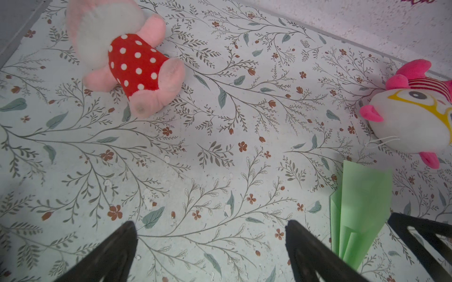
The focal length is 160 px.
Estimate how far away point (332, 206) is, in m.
0.264
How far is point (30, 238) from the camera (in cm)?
18.9
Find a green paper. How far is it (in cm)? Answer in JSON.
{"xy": [360, 208], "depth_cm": 25.3}
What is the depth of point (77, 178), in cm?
21.5
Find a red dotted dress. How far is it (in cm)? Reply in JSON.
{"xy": [135, 61], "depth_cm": 20.6}
